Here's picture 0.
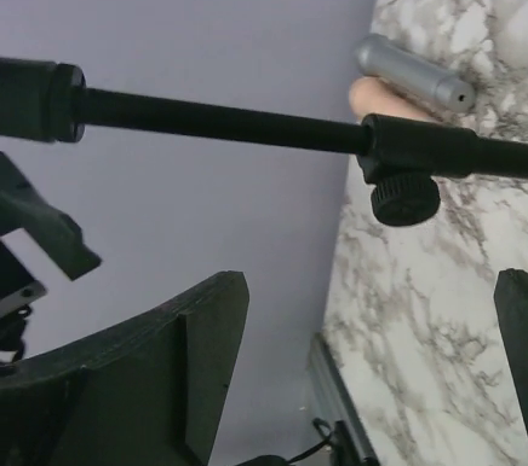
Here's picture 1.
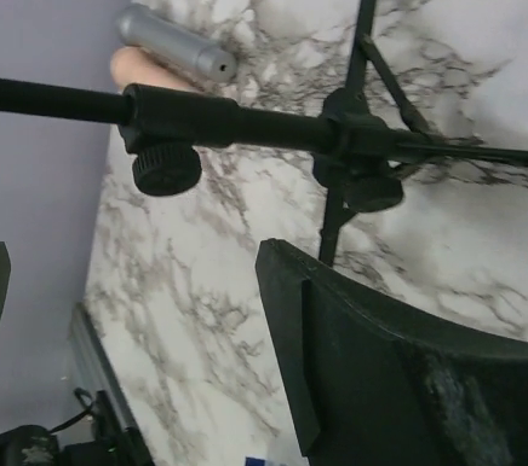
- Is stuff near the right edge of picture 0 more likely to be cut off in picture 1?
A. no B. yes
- A
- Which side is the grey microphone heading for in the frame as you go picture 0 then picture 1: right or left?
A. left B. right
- A
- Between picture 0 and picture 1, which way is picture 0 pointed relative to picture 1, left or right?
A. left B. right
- A
